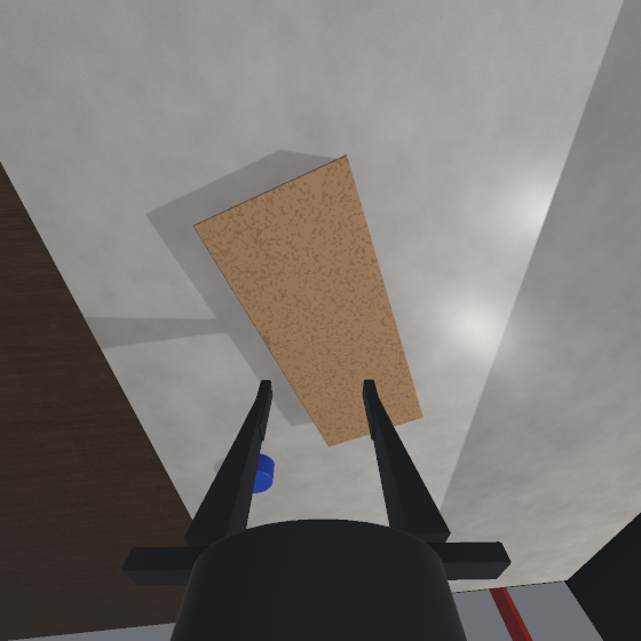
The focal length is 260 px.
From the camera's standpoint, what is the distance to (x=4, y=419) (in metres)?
1.41

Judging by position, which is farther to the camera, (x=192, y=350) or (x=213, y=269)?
(x=192, y=350)

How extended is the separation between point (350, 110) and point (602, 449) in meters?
0.54

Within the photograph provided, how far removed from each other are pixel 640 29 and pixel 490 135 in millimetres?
95

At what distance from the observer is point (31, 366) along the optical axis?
1.26m

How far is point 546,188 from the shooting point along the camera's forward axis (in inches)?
7.71

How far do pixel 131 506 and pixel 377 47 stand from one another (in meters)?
2.71

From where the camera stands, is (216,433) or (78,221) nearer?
(78,221)

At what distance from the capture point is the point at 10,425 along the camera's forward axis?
1432 millimetres

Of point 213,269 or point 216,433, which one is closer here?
point 213,269

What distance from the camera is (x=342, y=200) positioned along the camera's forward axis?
0.16 m

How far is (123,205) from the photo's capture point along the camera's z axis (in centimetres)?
18.3

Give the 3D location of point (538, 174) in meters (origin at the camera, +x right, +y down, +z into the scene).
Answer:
(0.163, -0.109, 0.191)

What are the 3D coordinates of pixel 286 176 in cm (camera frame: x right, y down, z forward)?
(-2.4, -10.2, 18.1)

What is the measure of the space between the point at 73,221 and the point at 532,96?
329 mm

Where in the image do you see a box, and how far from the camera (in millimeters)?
[317, 297], 189 millimeters

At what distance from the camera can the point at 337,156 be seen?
6.98 inches

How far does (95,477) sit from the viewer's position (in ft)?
5.57
